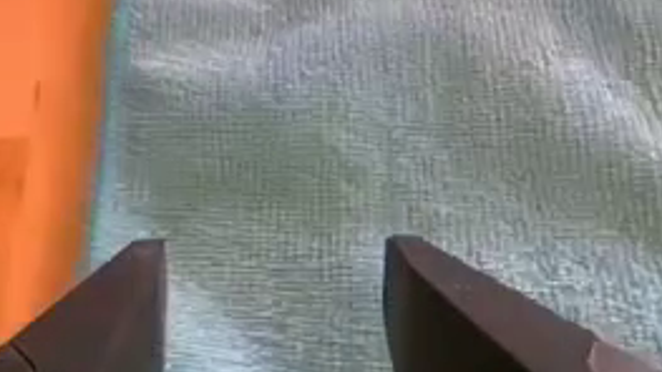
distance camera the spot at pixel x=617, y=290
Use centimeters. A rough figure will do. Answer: around 18 centimeters
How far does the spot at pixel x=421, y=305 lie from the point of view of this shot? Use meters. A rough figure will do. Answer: around 0.09 meters
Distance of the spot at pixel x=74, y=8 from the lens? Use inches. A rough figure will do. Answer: around 9 inches
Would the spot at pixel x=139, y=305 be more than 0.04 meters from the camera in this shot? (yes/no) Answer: yes
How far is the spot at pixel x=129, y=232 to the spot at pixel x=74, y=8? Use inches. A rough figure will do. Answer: around 3 inches
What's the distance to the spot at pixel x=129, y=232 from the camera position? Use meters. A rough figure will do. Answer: around 0.19 meters
